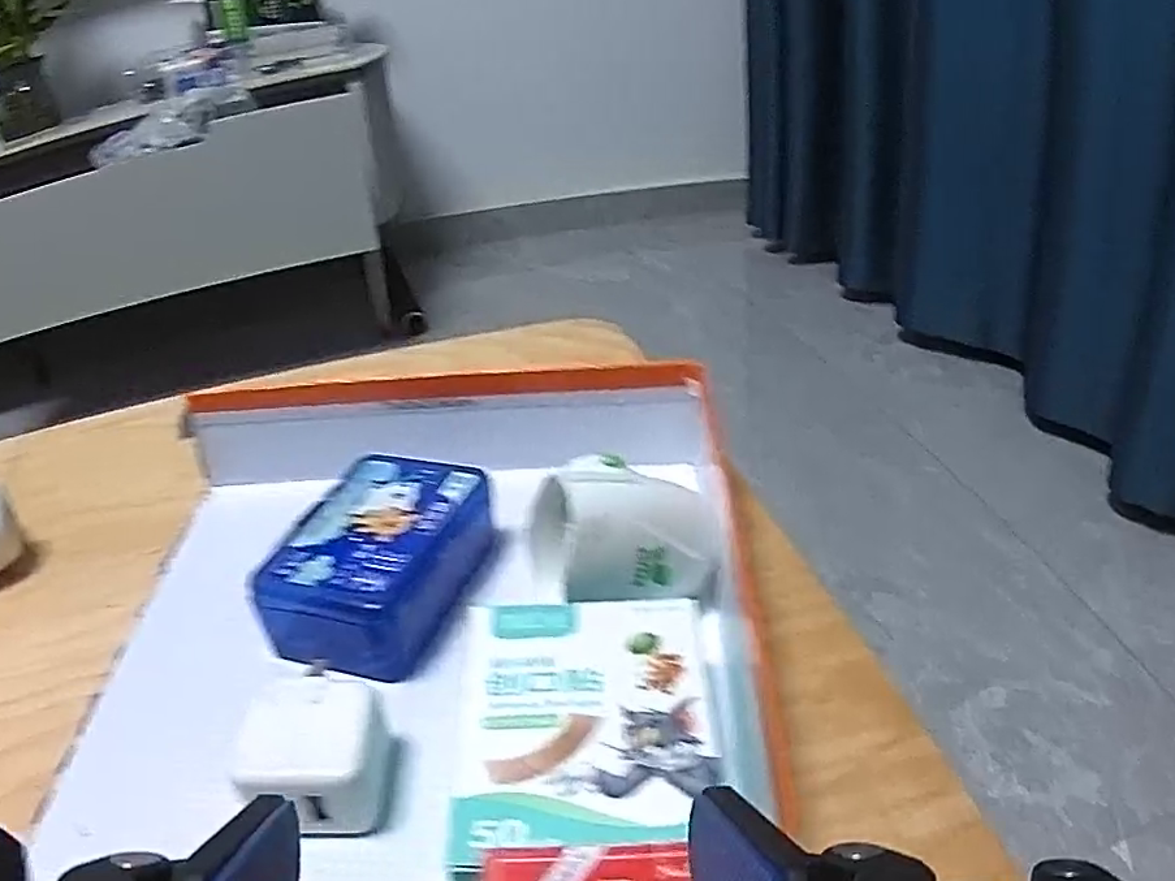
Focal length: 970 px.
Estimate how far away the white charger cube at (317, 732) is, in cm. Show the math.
Real span ≈ 4.6 cm
Edges: (305, 833), (324, 675)
Span in the image = sqrt((324 - 305)^2 + (833 - 675)^2) = 159 px
Depth = focal length * real span / span in the image = 970 * 4.6 / 159 = 28.1 cm
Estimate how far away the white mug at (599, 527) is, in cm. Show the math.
Real span ≈ 6.7 cm
Edges: (527, 527), (722, 529)
Span in the image = sqrt((722 - 527)^2 + (529 - 527)^2) = 195 px
Depth = focal length * real span / span in the image = 970 * 6.7 / 195 = 33.3 cm
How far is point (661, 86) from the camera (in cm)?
163.6
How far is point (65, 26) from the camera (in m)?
1.370
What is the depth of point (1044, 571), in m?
0.909
